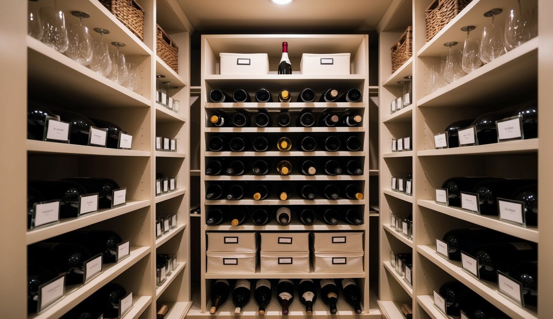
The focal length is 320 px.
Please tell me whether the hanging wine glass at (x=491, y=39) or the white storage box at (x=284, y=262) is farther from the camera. The white storage box.
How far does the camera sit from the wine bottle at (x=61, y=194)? Around 1.04 m.
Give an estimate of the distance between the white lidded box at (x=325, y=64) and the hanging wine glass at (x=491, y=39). Around 0.89 m.
